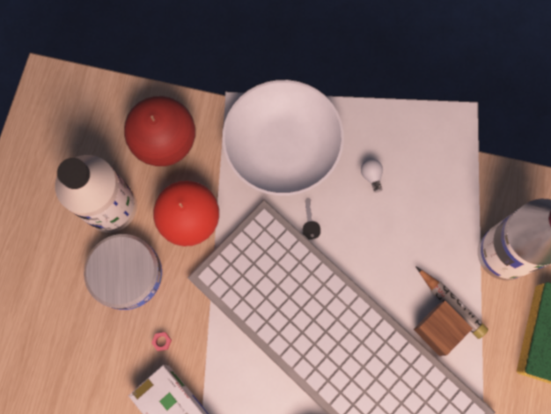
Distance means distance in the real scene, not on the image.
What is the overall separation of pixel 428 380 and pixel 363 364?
74 millimetres

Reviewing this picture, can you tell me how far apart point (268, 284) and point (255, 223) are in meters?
0.075

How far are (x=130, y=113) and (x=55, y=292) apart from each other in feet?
0.752

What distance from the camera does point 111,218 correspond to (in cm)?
78.4

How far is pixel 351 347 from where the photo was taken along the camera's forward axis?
78.3 cm

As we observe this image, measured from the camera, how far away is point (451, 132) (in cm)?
85.6

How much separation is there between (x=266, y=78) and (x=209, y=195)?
3.592ft

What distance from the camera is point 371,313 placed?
0.791 meters

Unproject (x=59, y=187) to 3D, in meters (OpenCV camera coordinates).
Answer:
(-0.226, -0.021, 0.731)

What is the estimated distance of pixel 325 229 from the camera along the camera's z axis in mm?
832

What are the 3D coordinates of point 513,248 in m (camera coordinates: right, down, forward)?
(0.242, 0.043, 0.697)

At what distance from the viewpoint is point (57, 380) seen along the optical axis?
0.802 meters

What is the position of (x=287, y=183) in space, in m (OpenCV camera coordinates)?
(0.014, -0.028, 0.834)

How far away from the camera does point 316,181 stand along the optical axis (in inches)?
32.15

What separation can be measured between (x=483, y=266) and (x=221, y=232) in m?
0.314

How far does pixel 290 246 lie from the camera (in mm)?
812

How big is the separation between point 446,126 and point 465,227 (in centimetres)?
13.0

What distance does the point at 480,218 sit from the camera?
0.831 meters
